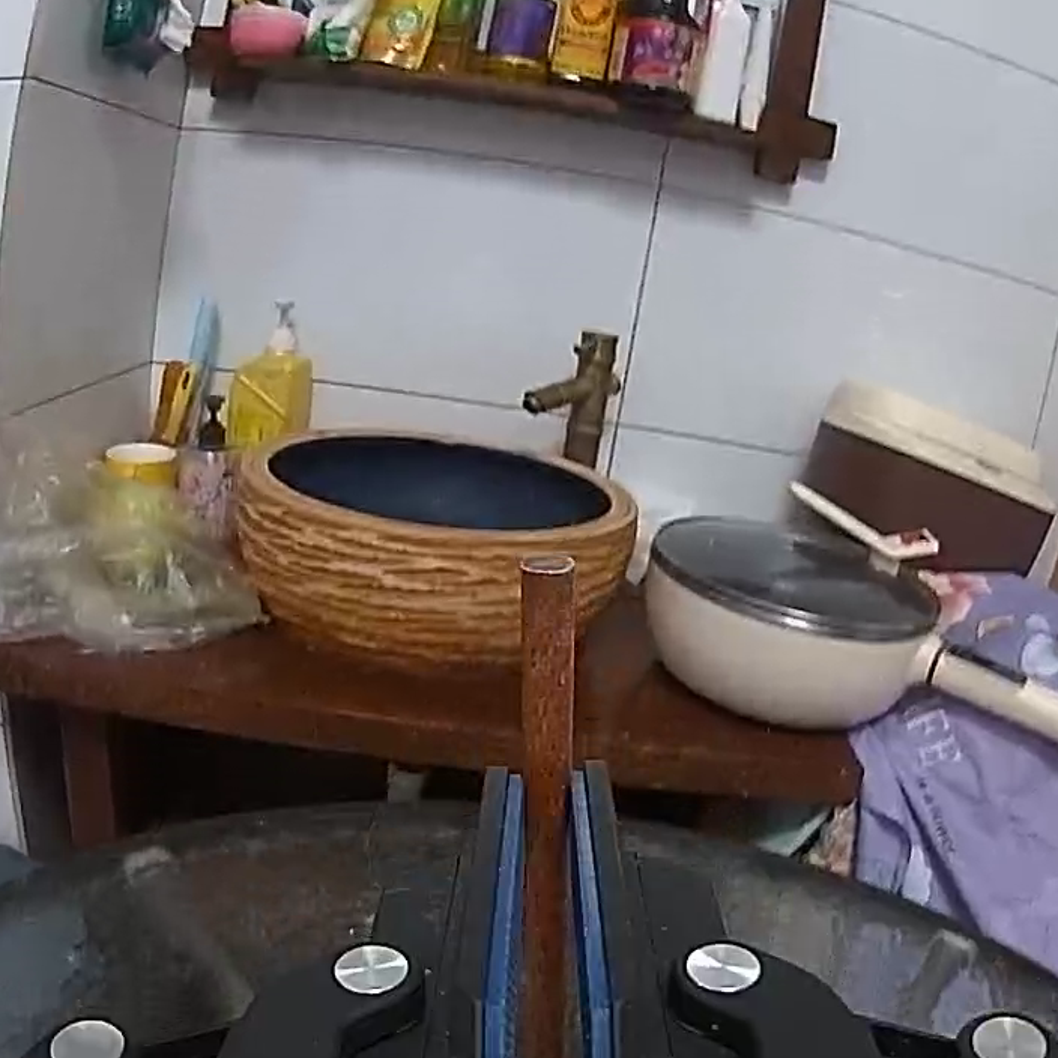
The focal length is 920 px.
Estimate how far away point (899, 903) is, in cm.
57.7
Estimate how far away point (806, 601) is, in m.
0.774
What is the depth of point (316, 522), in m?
0.726
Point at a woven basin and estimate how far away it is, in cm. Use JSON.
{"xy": [382, 541], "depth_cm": 71.3}
